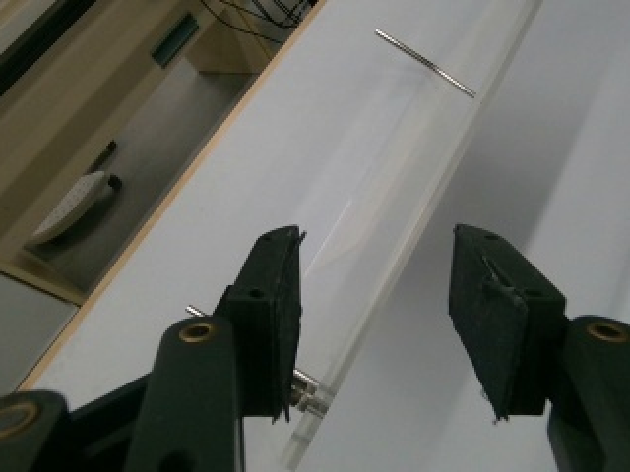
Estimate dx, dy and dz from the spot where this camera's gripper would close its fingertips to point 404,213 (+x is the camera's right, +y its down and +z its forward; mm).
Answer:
(57, -25, 228)

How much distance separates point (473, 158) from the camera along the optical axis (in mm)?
336

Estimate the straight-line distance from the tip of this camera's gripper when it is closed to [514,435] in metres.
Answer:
0.18

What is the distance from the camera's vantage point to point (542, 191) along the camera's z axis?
29.3cm

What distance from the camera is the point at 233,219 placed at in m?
0.44

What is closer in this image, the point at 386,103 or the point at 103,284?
the point at 386,103

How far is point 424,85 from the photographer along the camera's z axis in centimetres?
40.9

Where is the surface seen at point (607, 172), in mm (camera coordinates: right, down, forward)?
(197, -43, 278)

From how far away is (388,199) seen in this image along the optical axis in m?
0.35

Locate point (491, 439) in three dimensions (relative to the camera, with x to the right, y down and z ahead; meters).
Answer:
(0.097, 0.113, 0.231)

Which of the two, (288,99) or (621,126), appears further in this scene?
(288,99)

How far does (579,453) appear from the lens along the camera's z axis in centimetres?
6.2

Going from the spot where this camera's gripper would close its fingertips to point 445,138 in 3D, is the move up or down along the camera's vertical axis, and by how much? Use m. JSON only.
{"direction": "up", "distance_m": 0.090}

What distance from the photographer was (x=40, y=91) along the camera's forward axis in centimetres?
122.0

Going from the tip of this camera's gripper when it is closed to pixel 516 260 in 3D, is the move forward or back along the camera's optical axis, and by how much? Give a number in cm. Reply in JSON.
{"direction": "back", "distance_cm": 3.0}

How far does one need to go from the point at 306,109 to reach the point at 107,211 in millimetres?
1558

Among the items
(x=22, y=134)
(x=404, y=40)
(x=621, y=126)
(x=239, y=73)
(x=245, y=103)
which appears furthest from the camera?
(x=239, y=73)

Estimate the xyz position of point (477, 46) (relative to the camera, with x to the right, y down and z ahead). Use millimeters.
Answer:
(157, -184, 403)

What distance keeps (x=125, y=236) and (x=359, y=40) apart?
137.7 cm

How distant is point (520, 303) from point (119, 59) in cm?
154.0

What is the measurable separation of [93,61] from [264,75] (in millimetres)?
967

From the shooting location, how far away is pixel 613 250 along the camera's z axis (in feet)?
0.82

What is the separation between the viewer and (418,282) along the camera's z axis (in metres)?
0.30

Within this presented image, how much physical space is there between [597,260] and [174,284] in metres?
0.36

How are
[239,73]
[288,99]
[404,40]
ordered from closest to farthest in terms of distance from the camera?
[404,40] → [288,99] → [239,73]

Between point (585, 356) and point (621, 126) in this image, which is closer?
point (585, 356)

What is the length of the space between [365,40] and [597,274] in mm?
375
